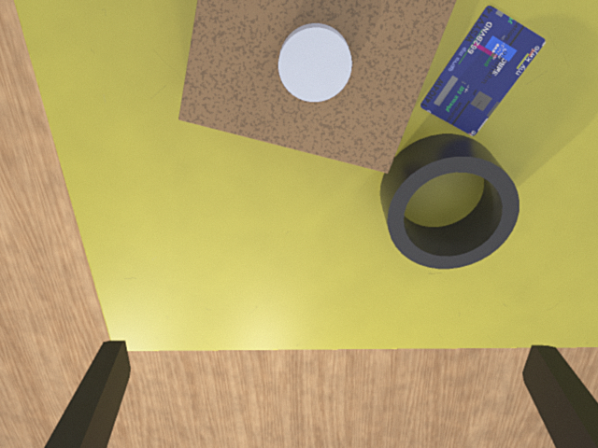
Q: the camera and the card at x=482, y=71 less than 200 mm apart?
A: no
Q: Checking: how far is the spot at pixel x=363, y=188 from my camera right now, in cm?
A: around 45.5 cm
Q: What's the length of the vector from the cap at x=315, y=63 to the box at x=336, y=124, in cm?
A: around 5.3 cm
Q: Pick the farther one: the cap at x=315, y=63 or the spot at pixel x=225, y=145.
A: the spot at pixel x=225, y=145
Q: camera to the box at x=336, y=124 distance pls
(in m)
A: around 0.380 m
